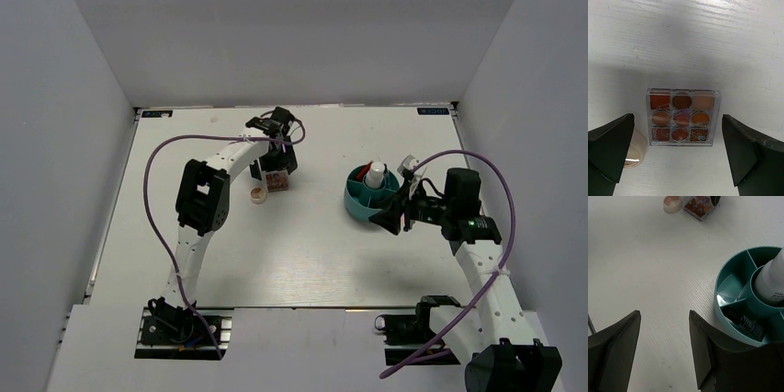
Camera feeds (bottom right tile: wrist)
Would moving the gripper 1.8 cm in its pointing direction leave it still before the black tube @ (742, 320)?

Yes

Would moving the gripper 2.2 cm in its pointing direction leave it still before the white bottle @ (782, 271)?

Yes

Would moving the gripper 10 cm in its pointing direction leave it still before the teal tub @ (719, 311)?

No

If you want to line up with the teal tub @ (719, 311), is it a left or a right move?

right

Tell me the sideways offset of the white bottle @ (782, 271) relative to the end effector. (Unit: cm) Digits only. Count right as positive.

11.3

